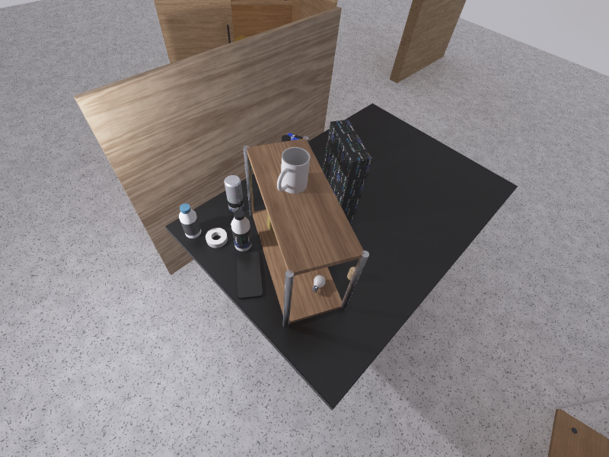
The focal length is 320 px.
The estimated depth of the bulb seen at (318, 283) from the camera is 93.9 cm.
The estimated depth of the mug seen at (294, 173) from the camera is 74.7 cm.
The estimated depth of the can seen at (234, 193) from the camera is 104.7 cm.
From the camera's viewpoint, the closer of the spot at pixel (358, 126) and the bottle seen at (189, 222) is the bottle seen at (189, 222).
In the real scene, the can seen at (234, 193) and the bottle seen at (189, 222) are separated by 16.6 cm, point to point.
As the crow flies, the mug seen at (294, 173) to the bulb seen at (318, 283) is 35.2 cm.
